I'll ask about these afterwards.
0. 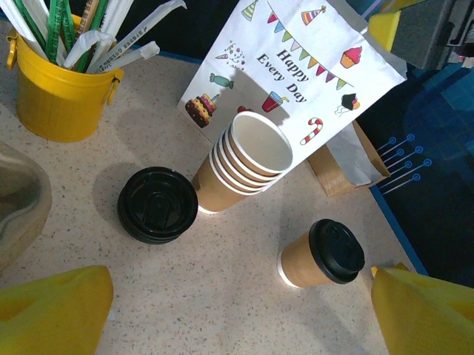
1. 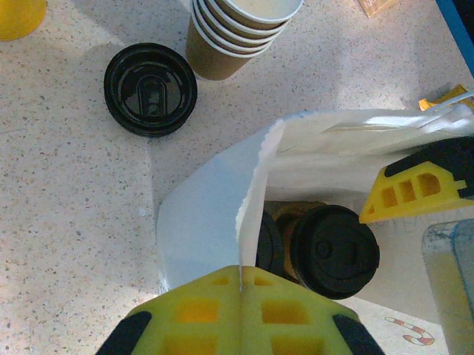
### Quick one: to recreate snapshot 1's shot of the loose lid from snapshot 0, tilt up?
no

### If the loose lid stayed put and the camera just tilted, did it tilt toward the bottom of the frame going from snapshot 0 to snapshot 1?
yes

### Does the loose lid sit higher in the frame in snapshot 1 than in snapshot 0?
yes

